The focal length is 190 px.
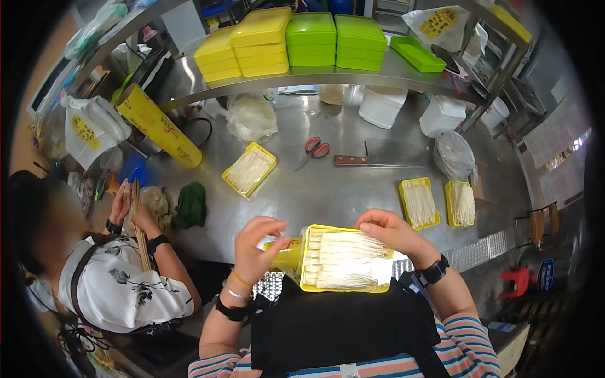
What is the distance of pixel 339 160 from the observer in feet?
2.08

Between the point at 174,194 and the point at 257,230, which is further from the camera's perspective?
the point at 174,194

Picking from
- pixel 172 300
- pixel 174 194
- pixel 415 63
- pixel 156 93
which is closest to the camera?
pixel 172 300

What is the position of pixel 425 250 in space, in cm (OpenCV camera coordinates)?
(21.6, 11.1, 28.3)

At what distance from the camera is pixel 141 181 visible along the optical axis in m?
0.62

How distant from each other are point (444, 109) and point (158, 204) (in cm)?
108.5

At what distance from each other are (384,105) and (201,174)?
2.383 ft

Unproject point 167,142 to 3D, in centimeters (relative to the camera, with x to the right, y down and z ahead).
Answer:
(-43.6, -14.6, 49.3)

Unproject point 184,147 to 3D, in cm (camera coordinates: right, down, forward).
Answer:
(-42.1, -14.0, 57.5)

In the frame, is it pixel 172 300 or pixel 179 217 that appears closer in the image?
pixel 172 300

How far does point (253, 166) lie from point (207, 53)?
1.260ft

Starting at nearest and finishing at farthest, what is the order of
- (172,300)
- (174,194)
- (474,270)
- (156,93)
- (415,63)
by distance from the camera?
(172,300)
(415,63)
(156,93)
(174,194)
(474,270)

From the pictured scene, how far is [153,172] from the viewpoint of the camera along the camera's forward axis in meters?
0.66

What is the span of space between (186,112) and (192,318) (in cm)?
86.9

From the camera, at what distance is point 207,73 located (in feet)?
1.30

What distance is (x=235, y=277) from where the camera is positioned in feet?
0.96

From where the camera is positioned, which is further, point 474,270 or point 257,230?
point 474,270

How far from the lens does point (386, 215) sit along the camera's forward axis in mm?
328

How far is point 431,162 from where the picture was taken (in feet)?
2.10

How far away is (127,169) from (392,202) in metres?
1.18

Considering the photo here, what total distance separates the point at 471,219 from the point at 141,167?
136.3 centimetres

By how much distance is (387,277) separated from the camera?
0.31 meters

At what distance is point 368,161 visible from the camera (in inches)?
24.76
